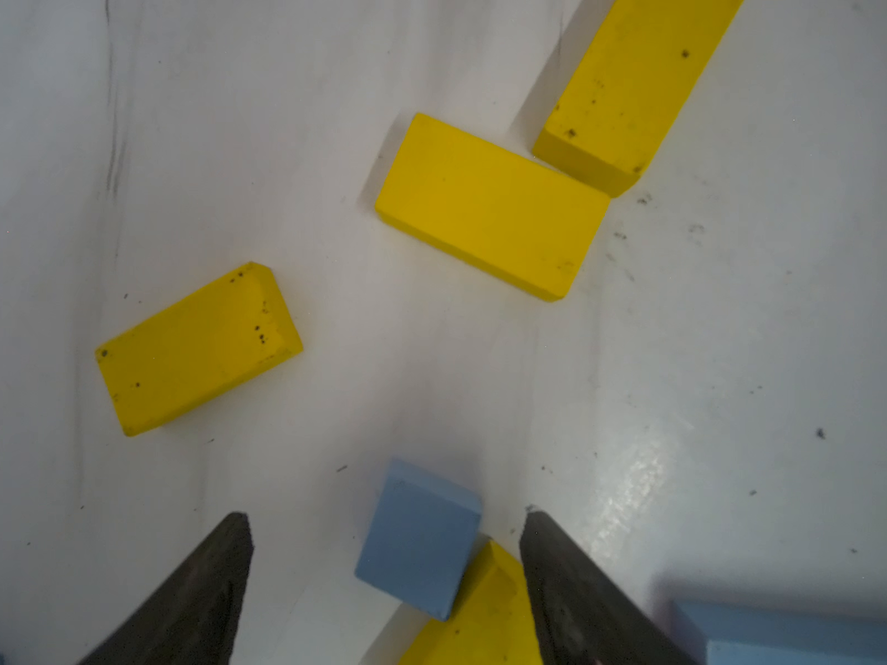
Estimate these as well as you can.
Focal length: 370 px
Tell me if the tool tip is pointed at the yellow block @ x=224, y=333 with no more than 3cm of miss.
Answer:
No.
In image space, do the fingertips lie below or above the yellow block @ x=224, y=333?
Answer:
The fingertips appear below the yellow block @ x=224, y=333 in the photo.
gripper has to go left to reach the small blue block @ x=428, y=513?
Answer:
No.
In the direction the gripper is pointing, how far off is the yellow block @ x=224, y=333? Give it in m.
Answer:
About 0.039m along the axis.
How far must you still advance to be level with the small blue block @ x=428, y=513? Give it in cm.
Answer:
Close to 1.0cm.
